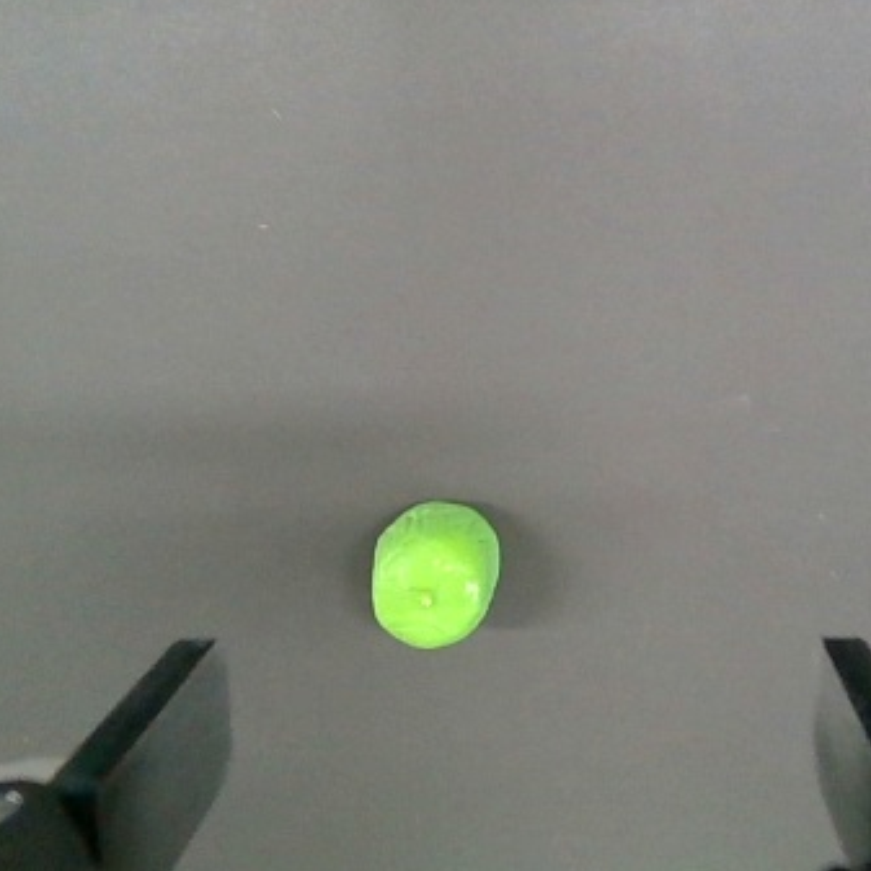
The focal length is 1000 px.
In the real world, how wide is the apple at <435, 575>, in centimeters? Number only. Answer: 7.3
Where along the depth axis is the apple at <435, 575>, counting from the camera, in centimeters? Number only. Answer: 54.6
